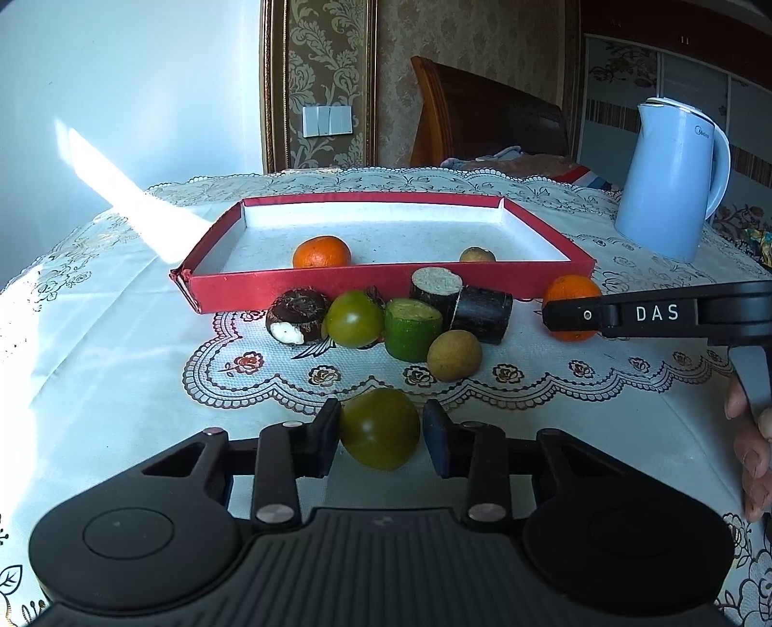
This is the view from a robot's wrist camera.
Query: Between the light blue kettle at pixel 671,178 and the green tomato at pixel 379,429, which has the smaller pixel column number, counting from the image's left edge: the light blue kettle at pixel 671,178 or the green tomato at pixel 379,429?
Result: The green tomato.
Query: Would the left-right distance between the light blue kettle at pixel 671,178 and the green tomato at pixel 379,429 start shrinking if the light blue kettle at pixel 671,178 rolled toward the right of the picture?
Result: No.
